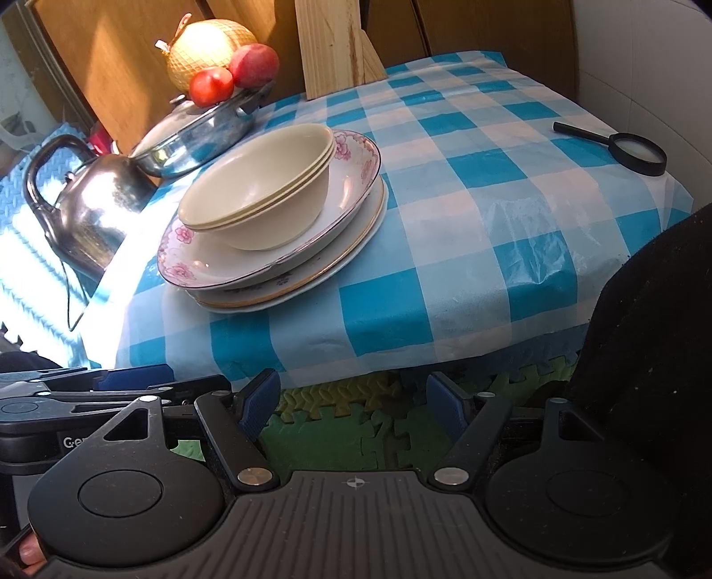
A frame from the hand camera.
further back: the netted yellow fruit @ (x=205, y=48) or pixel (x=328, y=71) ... pixel (x=328, y=71)
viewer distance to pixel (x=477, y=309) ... 21 centimeters
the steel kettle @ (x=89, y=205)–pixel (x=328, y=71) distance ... 49 centimeters
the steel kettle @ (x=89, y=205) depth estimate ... 42 centimeters
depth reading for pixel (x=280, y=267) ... 18 centimeters
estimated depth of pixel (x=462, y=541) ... 4 centimeters
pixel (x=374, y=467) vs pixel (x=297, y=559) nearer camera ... pixel (x=297, y=559)
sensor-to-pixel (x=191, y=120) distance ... 41 centimeters
